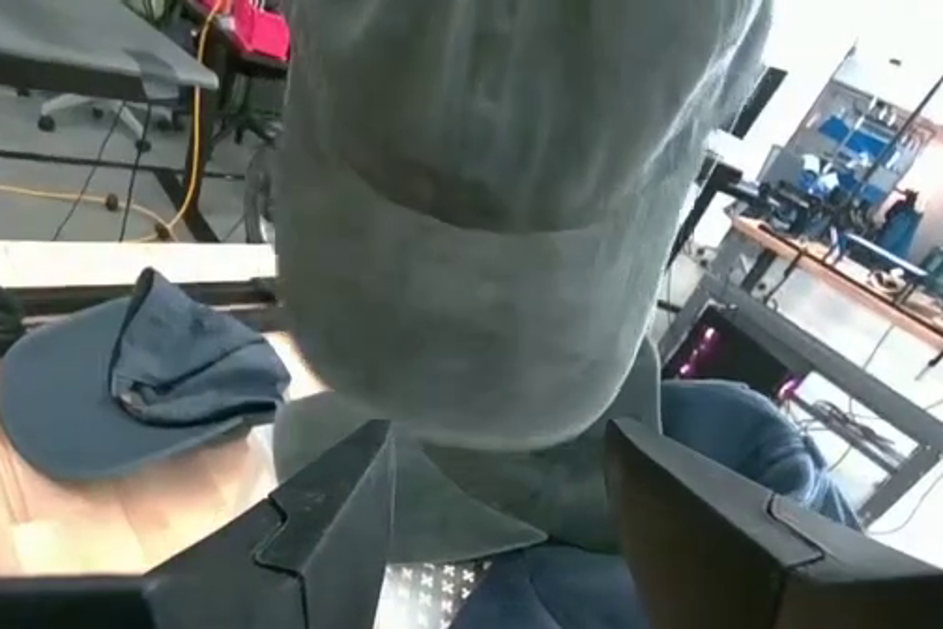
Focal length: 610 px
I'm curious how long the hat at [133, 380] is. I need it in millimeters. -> 217
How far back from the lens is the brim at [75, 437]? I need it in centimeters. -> 44.6
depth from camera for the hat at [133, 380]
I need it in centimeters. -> 50.9
